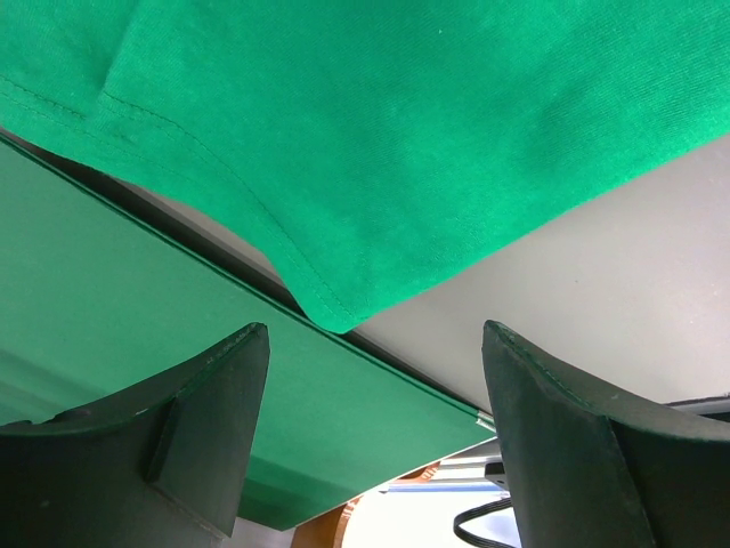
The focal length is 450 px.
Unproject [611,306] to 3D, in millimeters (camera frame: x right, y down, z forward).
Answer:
(98, 13, 179)

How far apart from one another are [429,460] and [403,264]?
0.21 meters

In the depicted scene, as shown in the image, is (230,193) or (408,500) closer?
(230,193)

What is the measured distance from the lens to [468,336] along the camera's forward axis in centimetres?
22.5

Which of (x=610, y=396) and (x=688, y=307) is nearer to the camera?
(x=610, y=396)

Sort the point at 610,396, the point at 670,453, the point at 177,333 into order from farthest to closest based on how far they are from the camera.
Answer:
the point at 177,333, the point at 610,396, the point at 670,453

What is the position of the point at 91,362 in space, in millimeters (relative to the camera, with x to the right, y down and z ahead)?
(-174, 54, 274)

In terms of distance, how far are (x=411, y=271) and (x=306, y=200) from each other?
4.8cm

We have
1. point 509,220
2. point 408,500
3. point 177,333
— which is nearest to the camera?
point 509,220

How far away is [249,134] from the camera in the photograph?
0.489 ft

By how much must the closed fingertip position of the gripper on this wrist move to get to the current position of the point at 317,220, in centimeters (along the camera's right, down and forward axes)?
(-2.1, -4.0, 2.2)

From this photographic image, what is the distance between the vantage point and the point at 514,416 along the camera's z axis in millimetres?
112

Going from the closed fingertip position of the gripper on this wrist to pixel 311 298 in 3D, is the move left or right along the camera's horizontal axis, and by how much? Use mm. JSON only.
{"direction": "left", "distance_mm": 27}

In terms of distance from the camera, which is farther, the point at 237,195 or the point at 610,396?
the point at 237,195

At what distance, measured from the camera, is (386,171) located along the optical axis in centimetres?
14.4

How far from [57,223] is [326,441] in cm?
21.3

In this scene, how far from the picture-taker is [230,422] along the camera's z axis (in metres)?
0.11

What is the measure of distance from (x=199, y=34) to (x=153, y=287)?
5.41 inches

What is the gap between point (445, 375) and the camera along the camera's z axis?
0.26m

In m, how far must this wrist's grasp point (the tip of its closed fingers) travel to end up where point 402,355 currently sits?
0.12

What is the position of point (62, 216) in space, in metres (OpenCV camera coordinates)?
(-0.139, -0.026, 0.199)

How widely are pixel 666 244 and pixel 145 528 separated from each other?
0.17 m

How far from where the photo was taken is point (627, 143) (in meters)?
0.11

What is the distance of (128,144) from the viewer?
0.534 ft

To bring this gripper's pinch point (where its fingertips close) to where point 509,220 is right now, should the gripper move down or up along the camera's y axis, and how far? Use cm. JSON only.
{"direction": "up", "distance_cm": 3.6}

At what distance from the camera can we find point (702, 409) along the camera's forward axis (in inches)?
8.61

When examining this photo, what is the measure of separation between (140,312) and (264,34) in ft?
0.57
